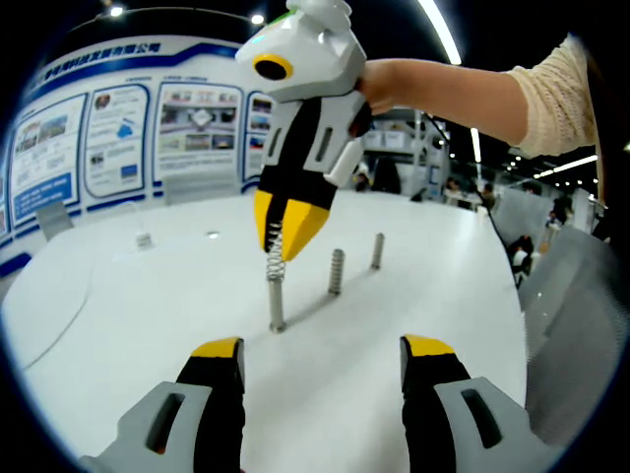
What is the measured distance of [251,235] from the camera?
0.446 m

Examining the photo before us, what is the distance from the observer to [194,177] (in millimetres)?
865

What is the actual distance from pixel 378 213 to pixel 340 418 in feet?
2.423

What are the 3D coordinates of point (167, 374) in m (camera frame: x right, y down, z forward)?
(-0.122, 0.108, 0.110)

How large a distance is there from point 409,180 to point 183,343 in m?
2.418

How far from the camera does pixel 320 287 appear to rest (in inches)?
10.54

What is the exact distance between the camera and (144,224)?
1.615 feet

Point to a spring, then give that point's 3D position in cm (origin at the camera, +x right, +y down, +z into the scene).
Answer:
(276, 253), at (-3.2, 0.9, 15.7)

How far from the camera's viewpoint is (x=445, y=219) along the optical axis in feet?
2.685

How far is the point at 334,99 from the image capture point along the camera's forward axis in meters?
0.119

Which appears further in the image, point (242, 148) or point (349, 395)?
point (242, 148)

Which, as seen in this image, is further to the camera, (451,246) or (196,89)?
(196,89)

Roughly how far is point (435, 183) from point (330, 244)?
3.190 meters

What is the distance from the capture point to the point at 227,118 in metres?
1.768

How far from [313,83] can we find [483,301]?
0.333 meters

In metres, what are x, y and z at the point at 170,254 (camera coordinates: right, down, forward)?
(-0.274, 0.024, 0.318)

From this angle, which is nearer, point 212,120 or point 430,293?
point 430,293

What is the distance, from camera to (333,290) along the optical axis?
0.830 feet
